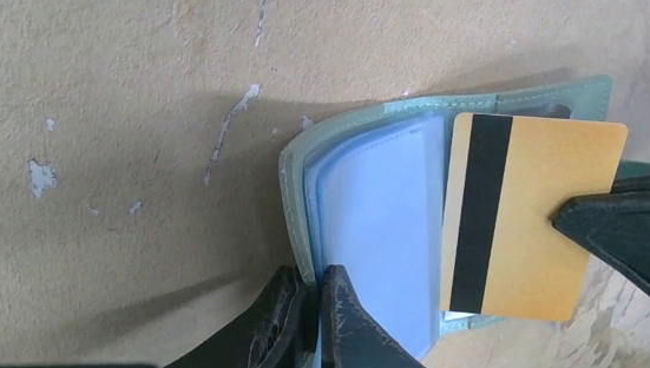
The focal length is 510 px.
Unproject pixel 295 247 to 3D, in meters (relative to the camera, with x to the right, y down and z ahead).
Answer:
(-0.008, 0.018, 0.146)

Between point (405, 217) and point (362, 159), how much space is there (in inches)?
1.19

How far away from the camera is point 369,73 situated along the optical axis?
0.522 feet

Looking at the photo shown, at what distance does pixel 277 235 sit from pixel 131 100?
0.059m

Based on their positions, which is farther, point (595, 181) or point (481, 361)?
point (481, 361)

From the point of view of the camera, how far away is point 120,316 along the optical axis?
13.8 centimetres

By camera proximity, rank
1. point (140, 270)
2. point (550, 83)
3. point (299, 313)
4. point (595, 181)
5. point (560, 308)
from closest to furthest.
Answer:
point (299, 313) → point (140, 270) → point (595, 181) → point (560, 308) → point (550, 83)

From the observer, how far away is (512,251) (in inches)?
7.25

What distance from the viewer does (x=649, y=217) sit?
161mm

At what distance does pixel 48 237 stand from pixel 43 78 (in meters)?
0.037

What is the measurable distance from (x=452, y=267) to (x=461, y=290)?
1.1 cm

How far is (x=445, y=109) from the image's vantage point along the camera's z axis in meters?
0.174

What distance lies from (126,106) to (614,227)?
155 mm

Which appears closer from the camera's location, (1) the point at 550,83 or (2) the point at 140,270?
(2) the point at 140,270

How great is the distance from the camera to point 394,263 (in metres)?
0.173

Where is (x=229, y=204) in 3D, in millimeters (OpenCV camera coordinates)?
(-27, 6, 146)

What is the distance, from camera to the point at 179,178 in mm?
136

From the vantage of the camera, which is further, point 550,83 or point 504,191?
point 550,83

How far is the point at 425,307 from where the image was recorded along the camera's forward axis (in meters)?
0.191

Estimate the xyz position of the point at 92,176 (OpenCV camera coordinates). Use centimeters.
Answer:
(-5.6, -0.2, 12.4)

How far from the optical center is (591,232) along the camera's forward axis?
170mm

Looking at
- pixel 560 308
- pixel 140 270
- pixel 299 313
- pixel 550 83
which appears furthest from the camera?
pixel 550 83

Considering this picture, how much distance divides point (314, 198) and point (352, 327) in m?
0.054
